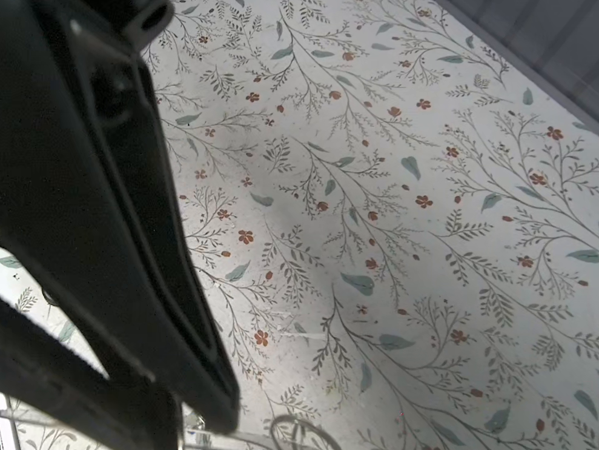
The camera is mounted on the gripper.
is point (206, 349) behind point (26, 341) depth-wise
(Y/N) Y
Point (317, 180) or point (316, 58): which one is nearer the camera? Point (317, 180)
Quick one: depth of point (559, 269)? 0.493 m
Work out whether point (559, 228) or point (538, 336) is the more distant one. Point (559, 228)
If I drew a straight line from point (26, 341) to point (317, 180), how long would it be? 0.445 m
